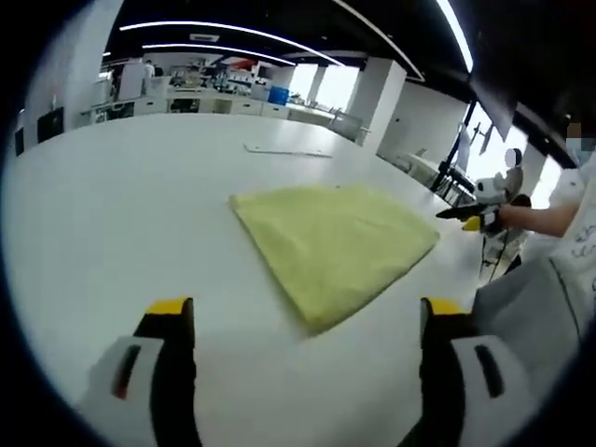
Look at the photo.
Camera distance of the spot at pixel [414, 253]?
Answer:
About 29.0 centimeters
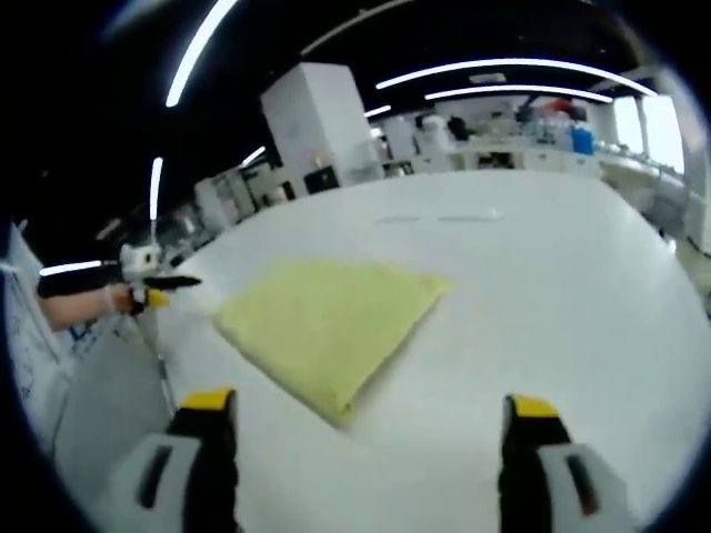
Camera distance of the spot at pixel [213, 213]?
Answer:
About 509.9 centimeters
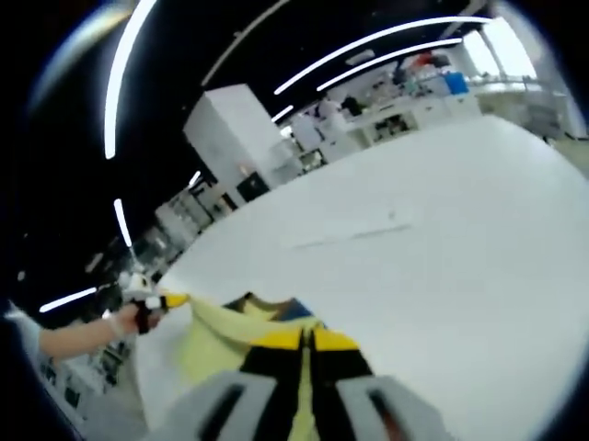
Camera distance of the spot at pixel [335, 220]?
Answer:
About 41.0 centimeters
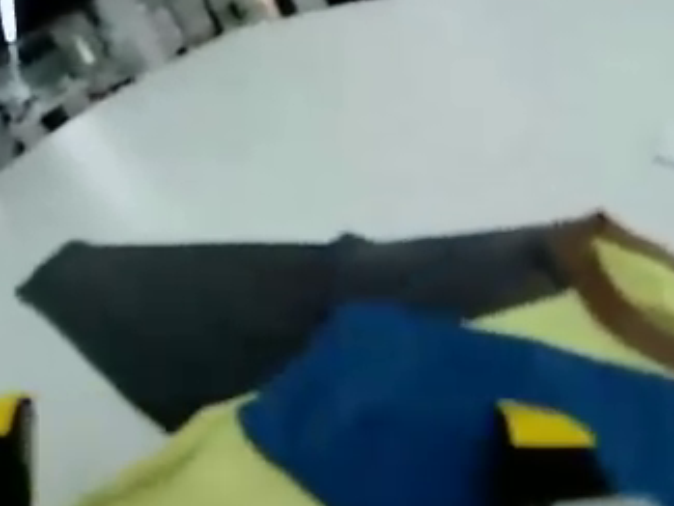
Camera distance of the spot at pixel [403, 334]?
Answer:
About 19.5 centimeters
